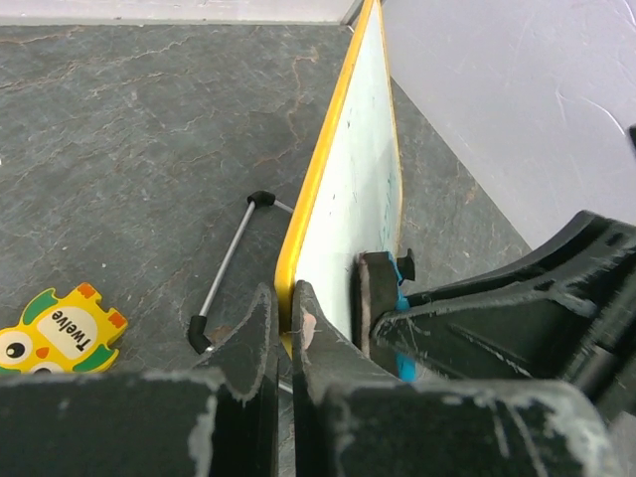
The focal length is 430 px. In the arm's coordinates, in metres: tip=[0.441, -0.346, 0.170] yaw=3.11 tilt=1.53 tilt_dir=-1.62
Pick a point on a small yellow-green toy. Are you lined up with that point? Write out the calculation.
Small yellow-green toy: at (60, 340)
Going straight down, the gripper lands at: (288, 293)
Gap right in the picture ≈ -0.070 m
Gap up in the picture ≈ 0.020 m, ignoring height (the point only appears below the landing spot because of the viewpoint)
Picture right, in the arm's axes = (cos(yaw), sin(yaw)) = (cos(3.11), sin(3.11)) = (-1.000, 0.032)
Picture up, in the arm's axes = (-sin(yaw), cos(yaw)) = (-0.032, -1.000)
Move = gap right * picture right + gap up * picture up = -0.070 * (-1.000, 0.032) + 0.020 * (-0.032, -1.000) = (0.069, -0.022) m
Goal = tip + move = (0.441, -0.346) + (0.069, -0.022) = (0.510, -0.368) m
Distance to move = sqrt(0.069^2 + (-0.022)^2) = 0.072 m
Lined up (within 0.02 m)? 0.072 >= 0.02, so no
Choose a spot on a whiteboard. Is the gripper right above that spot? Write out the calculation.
Whiteboard: at (347, 216)
Going straight down, the gripper lands at: (288, 293)
Gap right in the picture ≈ 0.041 m
Gap up in the picture ≈ 0.062 m
Picture right, in the arm's axes = (cos(yaw), sin(yaw)) = (cos(3.11), sin(3.11)) = (-1.000, 0.032)
Picture up, in the arm's axes = (-sin(yaw), cos(yaw)) = (-0.032, -1.000)
Move = gap right * picture right + gap up * picture up = 0.041 * (-1.000, 0.032) + 0.062 * (-0.032, -1.000) = (-0.043, -0.061) m
Goal = tip + move = (0.441, -0.346) + (-0.043, -0.061) = (0.398, -0.407) m
Distance to move = sqrt((-0.043)^2 + (-0.061)^2) = 0.075 m
Lined up (within 0.02 m)? 0.075 >= 0.02, so no
